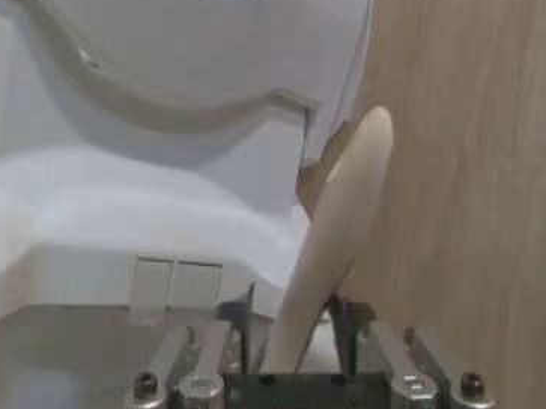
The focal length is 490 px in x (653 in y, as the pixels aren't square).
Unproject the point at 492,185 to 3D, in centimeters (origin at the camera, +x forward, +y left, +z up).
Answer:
(62.4, -28.2, 1.9)

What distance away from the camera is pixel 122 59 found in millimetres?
351

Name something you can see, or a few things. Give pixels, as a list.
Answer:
- toilet brush [331, 235]

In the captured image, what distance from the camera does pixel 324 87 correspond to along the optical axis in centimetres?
46.4

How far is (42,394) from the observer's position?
35.8cm

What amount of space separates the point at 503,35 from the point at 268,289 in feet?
1.425

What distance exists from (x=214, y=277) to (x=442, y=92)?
1.432 feet

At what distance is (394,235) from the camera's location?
71.8 cm

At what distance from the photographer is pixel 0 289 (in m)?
0.282

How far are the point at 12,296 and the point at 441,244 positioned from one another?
1.756ft

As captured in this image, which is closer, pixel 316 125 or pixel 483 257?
pixel 316 125

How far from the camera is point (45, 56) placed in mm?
329

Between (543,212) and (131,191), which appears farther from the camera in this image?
(543,212)

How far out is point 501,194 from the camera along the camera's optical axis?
2.020 feet

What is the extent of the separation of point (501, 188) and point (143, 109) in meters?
0.457

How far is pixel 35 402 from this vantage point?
1.169 ft

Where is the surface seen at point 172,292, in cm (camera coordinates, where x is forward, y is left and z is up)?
(38.5, 7.8, -5.1)

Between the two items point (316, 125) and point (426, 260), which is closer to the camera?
point (316, 125)
